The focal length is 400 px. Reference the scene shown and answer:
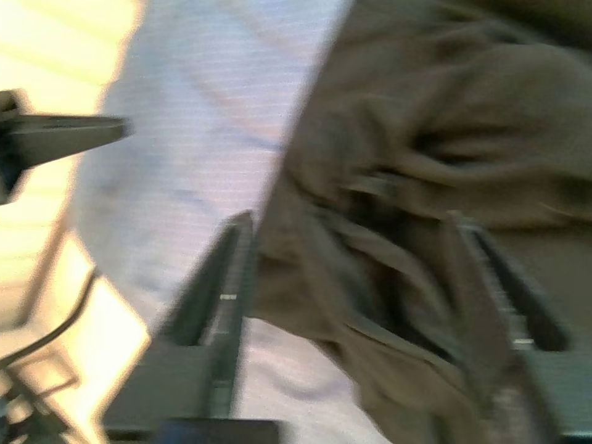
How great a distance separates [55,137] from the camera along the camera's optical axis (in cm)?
28.2

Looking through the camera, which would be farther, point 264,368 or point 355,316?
point 264,368

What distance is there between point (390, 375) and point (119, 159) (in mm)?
333

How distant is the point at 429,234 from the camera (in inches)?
8.34

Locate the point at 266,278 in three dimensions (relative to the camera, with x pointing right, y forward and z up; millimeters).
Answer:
(-20, 274, -39)

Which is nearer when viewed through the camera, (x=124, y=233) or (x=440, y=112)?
(x=440, y=112)

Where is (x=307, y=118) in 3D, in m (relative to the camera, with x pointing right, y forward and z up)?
(0.008, 0.267, 0.069)

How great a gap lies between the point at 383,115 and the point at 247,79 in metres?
0.124

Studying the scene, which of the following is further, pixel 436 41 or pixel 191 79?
pixel 191 79

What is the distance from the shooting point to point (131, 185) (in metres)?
0.392

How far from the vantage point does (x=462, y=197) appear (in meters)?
0.197

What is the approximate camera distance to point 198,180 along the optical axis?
336mm

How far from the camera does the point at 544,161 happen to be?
0.169m

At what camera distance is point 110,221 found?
0.410 m

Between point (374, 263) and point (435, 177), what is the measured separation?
57mm

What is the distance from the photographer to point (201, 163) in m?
0.334

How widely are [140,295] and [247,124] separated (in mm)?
190

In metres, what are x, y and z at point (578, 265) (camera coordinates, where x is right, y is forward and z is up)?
(0.124, 0.165, -0.019)

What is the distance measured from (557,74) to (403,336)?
0.144 meters

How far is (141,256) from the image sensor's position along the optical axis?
0.378 meters

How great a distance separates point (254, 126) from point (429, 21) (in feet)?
0.458
